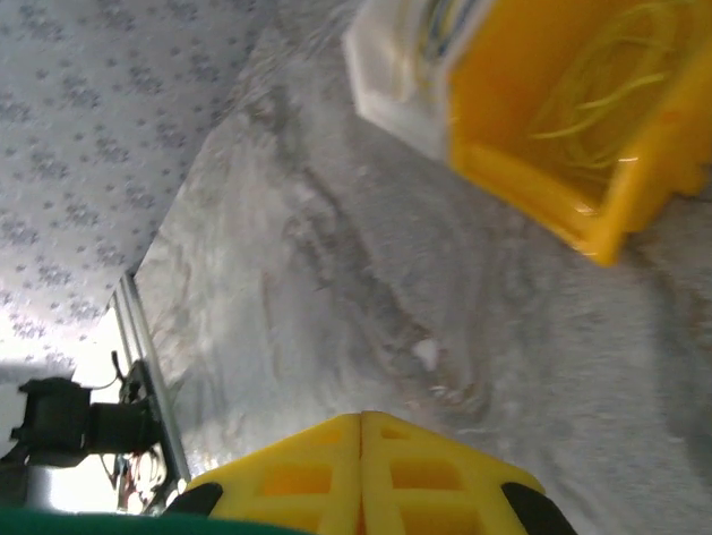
How far into the scene is the spot at (202, 434), counting from the camera in millimeters?

475 mm

distance camera the spot at (17, 381)
In millimeters, please.

782 mm

From the camera, how far is the spot at (449, 145) in millimeters?

279 mm

From the spot at (418, 87), how far is the spot at (17, 381) in millimeters?

856 mm

